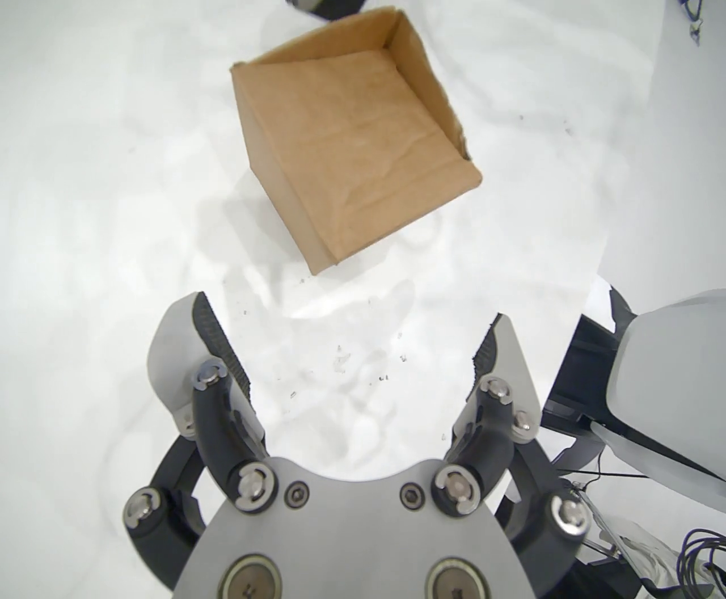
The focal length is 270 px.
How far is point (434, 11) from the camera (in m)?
0.194
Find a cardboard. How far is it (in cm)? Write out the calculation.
Position in the image: (356, 144)
Edges: (303, 35), (395, 230)
Span in the image = √((395 - 303)² + (230 - 35)²) = 216 px
True span ≈ 8.5 cm
Distance from the camera = focal length · true span / span in the image = 270 · 8.5 / 216 = 10.6 cm
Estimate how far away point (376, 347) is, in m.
0.198
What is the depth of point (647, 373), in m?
0.277
